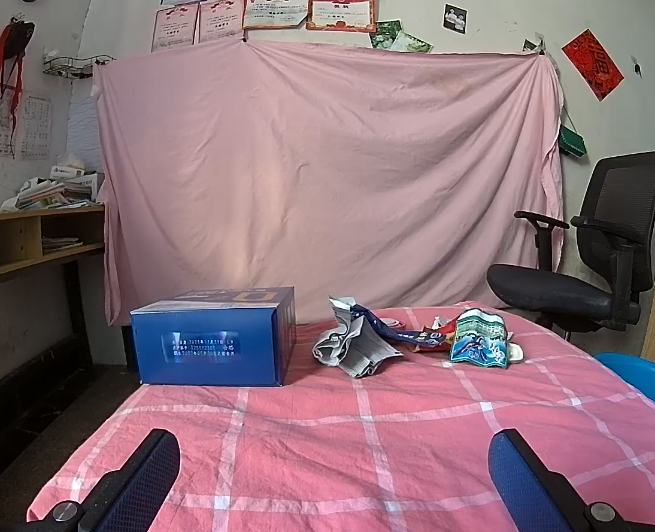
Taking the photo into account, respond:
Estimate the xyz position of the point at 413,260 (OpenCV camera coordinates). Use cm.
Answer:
(32.8, -2.5, 138.6)

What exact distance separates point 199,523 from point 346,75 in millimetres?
1467

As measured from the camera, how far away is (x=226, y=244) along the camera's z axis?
135.7 centimetres

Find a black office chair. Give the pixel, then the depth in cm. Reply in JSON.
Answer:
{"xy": [586, 260], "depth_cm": 114.6}

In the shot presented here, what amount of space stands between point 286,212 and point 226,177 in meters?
0.27

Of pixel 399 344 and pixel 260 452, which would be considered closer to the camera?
pixel 260 452

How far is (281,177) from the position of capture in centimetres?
135.0

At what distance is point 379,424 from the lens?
0.888 feet

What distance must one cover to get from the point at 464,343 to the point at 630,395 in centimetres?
21.1

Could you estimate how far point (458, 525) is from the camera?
0.16m

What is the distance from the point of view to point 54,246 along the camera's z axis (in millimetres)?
963

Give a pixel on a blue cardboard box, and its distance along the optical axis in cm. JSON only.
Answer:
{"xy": [215, 337], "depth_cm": 31.6}

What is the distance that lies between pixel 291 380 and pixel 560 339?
40.1 centimetres

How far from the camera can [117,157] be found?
1243 mm

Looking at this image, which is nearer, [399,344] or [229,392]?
[229,392]

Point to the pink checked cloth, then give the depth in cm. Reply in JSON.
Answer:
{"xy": [328, 493], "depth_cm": 19.2}

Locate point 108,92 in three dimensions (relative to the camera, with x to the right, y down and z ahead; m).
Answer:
(-0.887, -0.761, 1.205)

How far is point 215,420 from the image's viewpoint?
10.22 inches

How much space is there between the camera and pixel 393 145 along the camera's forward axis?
134.1cm

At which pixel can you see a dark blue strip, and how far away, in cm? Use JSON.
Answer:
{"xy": [390, 333], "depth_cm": 39.9}

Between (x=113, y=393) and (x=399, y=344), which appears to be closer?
(x=399, y=344)

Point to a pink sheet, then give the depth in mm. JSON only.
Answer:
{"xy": [328, 176], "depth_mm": 1357}
